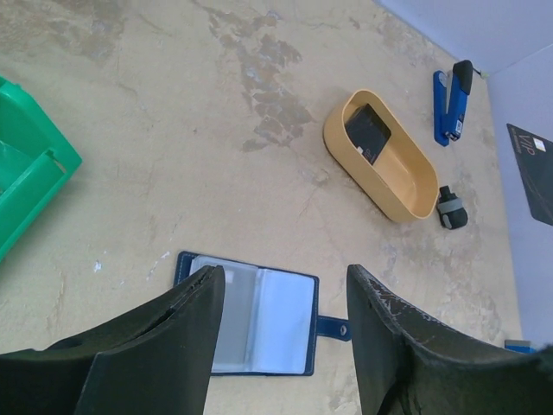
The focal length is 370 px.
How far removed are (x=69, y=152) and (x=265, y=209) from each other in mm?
190

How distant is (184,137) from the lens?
36.9 centimetres

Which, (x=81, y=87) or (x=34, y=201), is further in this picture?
(x=81, y=87)

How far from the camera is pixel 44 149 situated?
271 millimetres

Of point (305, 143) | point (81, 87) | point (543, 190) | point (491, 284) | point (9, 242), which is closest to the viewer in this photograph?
point (543, 190)

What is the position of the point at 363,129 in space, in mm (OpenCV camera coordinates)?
(113, -101, 476)

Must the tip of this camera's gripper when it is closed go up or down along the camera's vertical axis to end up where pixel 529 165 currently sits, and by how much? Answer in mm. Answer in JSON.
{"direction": "up", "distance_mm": 54}

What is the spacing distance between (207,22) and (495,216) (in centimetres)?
59.7

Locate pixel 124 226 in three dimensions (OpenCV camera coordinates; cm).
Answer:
(-12.7, 1.6, 32.1)

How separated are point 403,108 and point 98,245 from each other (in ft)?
1.590

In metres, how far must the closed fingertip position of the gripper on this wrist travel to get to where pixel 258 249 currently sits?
0.238

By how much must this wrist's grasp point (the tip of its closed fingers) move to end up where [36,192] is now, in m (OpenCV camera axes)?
(-0.164, -0.036, 0.112)

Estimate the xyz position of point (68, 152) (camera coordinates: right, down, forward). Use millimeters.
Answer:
(-147, -39, 274)

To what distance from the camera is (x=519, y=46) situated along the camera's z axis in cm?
72.1

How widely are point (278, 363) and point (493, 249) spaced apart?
49.1 cm

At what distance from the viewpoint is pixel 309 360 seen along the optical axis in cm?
37.7

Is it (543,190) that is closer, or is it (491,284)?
(543,190)

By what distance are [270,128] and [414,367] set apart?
38.7 cm

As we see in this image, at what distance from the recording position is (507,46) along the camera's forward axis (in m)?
0.723

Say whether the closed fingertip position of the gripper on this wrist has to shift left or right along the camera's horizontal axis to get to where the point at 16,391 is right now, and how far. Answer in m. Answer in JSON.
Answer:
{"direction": "left", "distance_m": 0.035}

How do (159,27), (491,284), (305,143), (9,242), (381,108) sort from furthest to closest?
(491,284), (381,108), (305,143), (159,27), (9,242)

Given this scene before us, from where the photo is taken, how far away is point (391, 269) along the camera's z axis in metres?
0.485

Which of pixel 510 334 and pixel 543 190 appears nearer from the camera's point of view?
pixel 543 190

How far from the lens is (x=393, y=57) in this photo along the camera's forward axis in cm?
60.3

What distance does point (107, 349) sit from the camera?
0.068 m

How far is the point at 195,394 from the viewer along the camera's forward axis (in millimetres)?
109

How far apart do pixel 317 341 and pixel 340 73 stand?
357 millimetres
